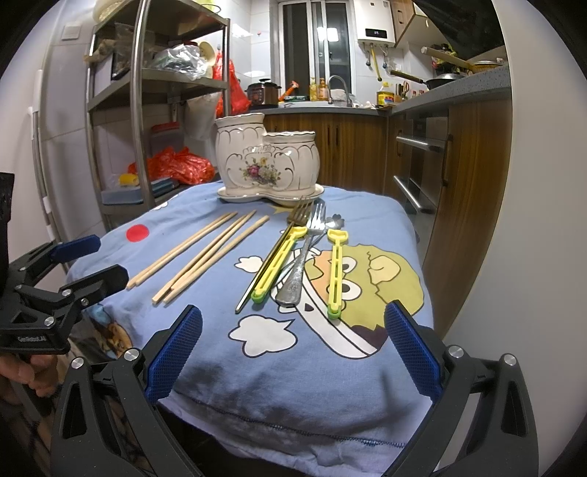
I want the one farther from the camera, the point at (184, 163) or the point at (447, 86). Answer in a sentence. Comparing how far the point at (184, 163) and the point at (447, 86) are from the camera, the farther is the point at (184, 163).
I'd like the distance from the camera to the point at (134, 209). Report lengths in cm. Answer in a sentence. In this image, the depth of the point at (134, 209) is roughly 59.2 centimetres.
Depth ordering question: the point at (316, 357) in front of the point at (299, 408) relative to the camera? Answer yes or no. no
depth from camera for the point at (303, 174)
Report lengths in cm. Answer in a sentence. From the lens, the point at (303, 174) is about 32.0 centimetres away.
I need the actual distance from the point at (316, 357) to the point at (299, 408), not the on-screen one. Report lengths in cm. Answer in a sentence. A straight line from the point at (316, 357) to the point at (299, 408) would be 3.5 centimetres long.
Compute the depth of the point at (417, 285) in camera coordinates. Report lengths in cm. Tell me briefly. The camera depth at the point at (417, 285) is 17.9 centimetres.
